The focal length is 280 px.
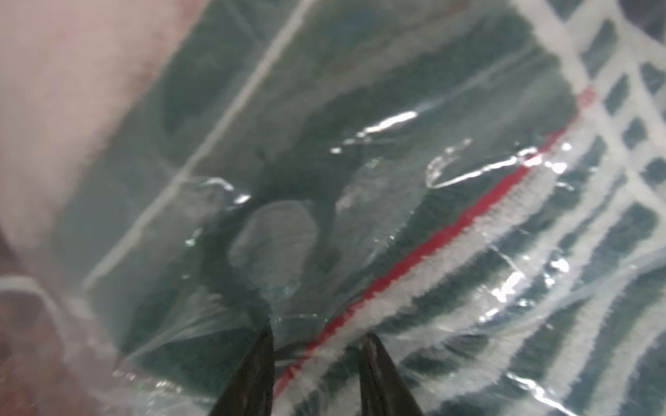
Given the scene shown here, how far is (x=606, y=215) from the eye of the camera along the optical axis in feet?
0.29

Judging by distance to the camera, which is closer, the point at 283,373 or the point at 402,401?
the point at 402,401

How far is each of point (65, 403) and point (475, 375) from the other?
17.0 centimetres

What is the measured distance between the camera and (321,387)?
109 mm

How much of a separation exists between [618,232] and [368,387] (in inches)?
3.37

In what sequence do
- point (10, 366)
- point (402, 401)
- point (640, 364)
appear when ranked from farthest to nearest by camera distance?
1. point (10, 366)
2. point (640, 364)
3. point (402, 401)

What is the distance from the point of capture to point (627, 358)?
9.8cm

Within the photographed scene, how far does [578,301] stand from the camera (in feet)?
0.32

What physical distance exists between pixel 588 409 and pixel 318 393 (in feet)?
0.29

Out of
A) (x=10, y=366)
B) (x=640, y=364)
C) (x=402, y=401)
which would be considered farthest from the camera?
(x=10, y=366)

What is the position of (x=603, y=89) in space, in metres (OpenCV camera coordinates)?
(0.072, -0.030, 0.077)

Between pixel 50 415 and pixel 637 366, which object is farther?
pixel 50 415

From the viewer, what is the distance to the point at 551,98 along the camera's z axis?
0.248 feet

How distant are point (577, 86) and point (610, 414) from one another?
0.10m

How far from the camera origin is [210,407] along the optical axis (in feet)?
0.37

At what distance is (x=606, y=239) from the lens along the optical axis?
8.9 centimetres

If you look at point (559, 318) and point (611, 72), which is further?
point (559, 318)

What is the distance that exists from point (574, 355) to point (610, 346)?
0.035 ft

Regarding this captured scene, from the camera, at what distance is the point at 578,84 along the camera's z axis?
7.6cm

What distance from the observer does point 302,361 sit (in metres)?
0.11

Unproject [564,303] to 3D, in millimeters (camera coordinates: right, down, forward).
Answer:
(74, 28, 96)

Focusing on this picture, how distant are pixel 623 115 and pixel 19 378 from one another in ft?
0.79

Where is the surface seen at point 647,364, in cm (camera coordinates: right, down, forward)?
(9.8, 4.5, 9.7)
